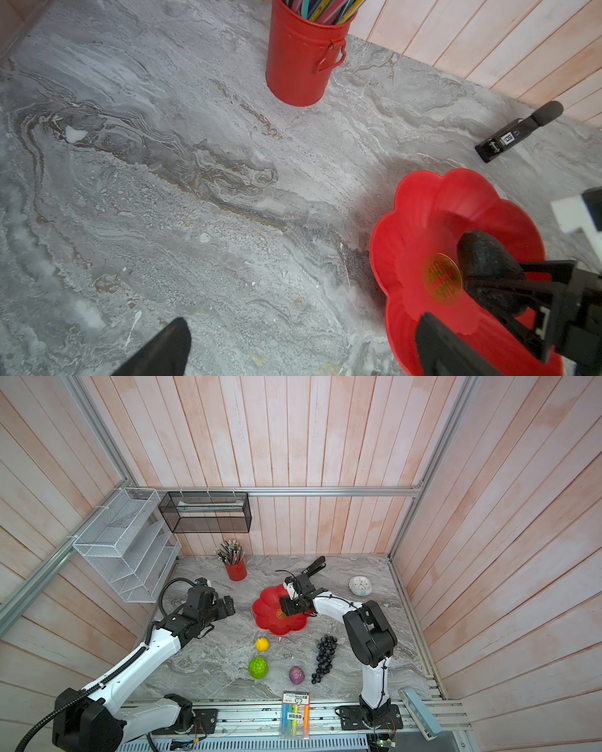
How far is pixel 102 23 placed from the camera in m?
0.317

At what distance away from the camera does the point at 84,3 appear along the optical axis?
32.2cm

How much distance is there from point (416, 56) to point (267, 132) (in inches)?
14.05

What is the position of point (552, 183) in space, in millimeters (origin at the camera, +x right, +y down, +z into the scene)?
(449, -7, 410)

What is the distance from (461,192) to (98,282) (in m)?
0.426

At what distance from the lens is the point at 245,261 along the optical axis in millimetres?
253

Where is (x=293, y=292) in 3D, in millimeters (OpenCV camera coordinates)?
(-8, 108, 253)

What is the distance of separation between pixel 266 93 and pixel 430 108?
0.927 feet

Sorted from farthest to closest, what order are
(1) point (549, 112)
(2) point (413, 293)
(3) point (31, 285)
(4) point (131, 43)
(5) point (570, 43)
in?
(5) point (570, 43) → (1) point (549, 112) → (4) point (131, 43) → (2) point (413, 293) → (3) point (31, 285)

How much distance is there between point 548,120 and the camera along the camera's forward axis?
374 millimetres

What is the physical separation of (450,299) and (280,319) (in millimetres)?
216

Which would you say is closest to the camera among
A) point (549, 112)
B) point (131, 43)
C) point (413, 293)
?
point (413, 293)

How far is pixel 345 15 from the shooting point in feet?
0.813

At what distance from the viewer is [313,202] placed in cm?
29.4

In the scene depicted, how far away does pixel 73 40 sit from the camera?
0.300 meters

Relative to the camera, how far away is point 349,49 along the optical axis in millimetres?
406

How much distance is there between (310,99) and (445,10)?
0.284 metres

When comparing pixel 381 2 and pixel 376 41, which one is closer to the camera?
pixel 381 2

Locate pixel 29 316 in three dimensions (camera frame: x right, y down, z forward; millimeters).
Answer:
(-238, 105, 200)

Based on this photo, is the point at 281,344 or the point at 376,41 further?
the point at 376,41

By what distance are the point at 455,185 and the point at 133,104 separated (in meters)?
0.419

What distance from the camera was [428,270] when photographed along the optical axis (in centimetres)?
29.5

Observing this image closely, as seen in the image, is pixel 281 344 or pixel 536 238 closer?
pixel 281 344
